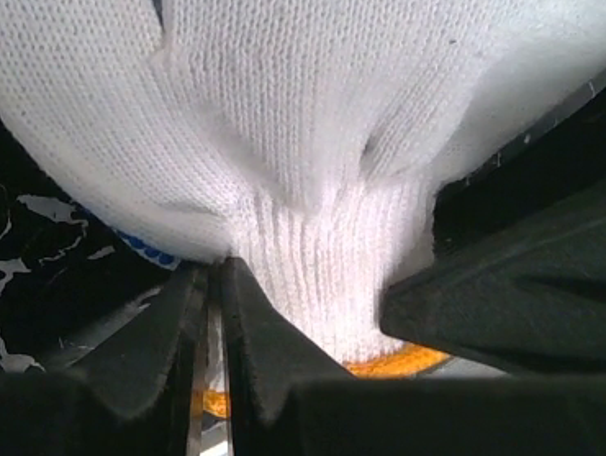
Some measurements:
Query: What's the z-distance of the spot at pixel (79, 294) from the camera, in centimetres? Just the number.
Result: 13.7
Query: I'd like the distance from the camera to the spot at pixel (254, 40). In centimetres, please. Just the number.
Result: 11.1
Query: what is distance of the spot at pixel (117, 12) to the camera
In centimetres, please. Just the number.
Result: 10.2
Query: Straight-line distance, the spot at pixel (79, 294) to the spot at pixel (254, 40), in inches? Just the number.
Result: 2.7
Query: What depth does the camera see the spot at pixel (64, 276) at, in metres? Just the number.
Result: 0.133
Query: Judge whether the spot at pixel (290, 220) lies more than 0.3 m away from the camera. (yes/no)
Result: No
